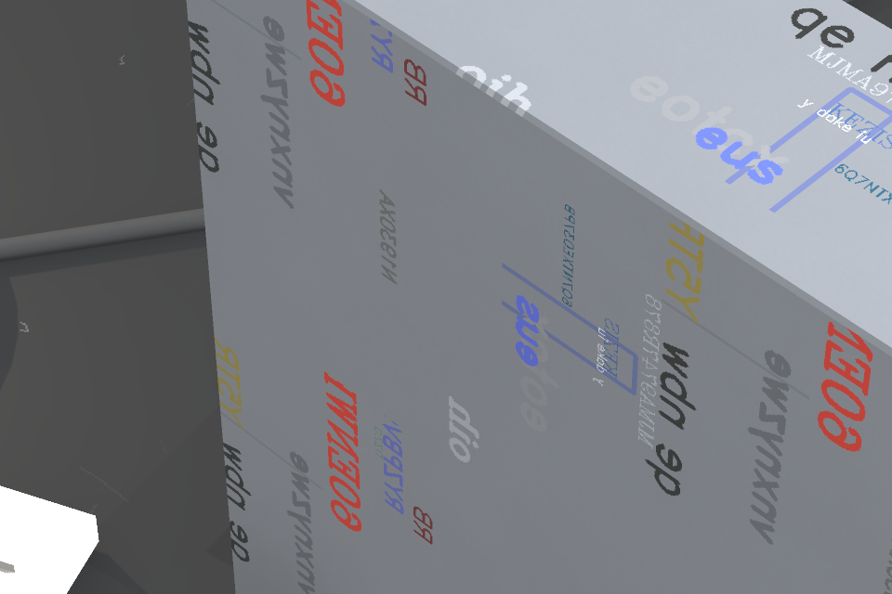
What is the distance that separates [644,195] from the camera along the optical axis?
50.8cm

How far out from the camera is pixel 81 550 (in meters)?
0.826

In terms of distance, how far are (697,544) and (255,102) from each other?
0.111 m

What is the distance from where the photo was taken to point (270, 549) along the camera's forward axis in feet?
2.208

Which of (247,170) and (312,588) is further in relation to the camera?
(312,588)

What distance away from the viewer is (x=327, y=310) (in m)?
0.601

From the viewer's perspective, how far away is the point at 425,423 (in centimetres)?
59.7

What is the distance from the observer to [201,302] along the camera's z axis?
897 mm

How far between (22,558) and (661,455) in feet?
1.010

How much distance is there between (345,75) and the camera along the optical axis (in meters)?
0.553

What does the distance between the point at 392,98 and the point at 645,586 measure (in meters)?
0.098

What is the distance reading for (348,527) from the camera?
642 millimetres

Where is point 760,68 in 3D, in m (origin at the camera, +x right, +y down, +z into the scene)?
(0.051, -0.037, 0.527)

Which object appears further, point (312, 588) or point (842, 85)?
point (312, 588)

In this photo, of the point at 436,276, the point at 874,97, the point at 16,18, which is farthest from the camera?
the point at 16,18

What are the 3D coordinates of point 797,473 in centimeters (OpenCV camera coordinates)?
(5.6, 2.8, 51.8)

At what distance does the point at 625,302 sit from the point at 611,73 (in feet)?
0.121

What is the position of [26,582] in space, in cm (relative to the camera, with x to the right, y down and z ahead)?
(-10.4, 7.1, 81.1)

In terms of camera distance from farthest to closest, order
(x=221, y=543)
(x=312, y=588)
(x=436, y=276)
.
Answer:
1. (x=221, y=543)
2. (x=312, y=588)
3. (x=436, y=276)

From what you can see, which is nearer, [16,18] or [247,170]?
[247,170]

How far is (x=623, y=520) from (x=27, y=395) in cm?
34.0

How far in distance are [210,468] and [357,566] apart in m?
0.212

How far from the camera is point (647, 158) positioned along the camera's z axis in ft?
1.682
